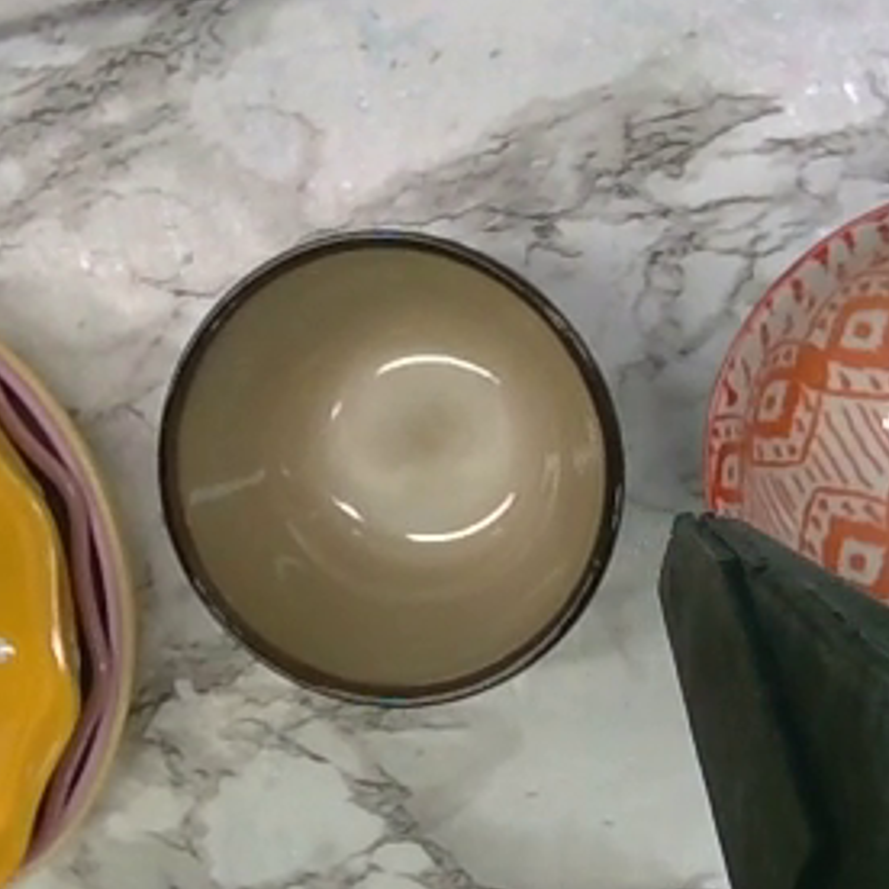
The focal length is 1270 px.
The brown bowl at (394, 462), as compared with the pink plate at (95, 613), is found further to the right in the image.
Sliding the pink plate at (95, 613) over to the brown bowl at (394, 462) would move it in the image in this vertical direction: up.
